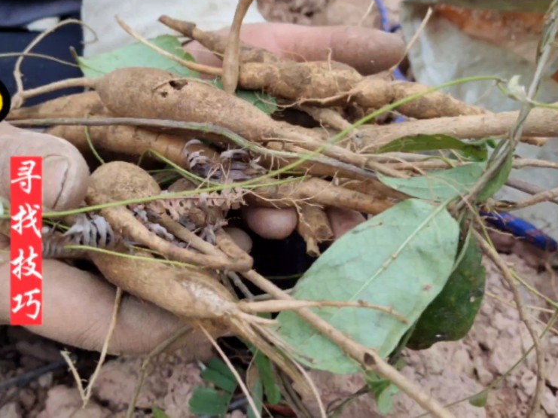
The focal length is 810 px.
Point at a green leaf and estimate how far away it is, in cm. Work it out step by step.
Pixel: (375, 278)
Endpoints: (297, 355), (447, 212)
Size in pixels = √((447 − 297)² + (355 − 212)²) = 207 px
Actual size ≈ 5.7 cm
Distance from the camera = focal length × actual size / size in pixels = 810 × 5.7 / 207 = 22.3 cm
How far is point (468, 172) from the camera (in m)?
0.240
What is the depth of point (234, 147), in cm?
26.5
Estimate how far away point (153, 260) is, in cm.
23.8
